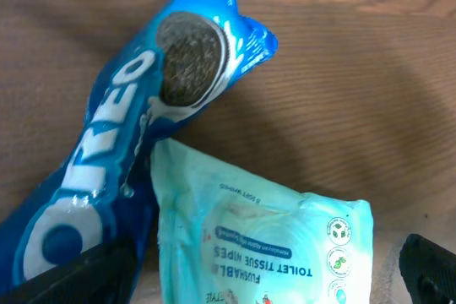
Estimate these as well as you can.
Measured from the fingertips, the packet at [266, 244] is 2.8 centimetres away.
